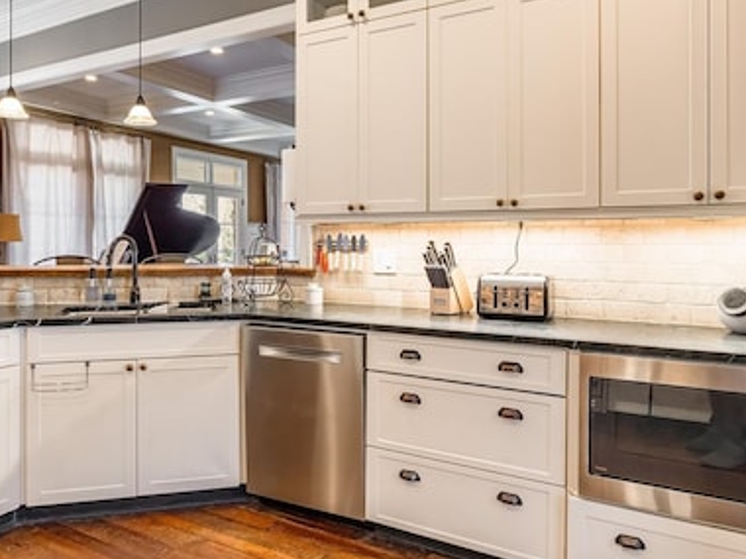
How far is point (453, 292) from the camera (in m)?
2.848
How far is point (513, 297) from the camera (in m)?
2.664
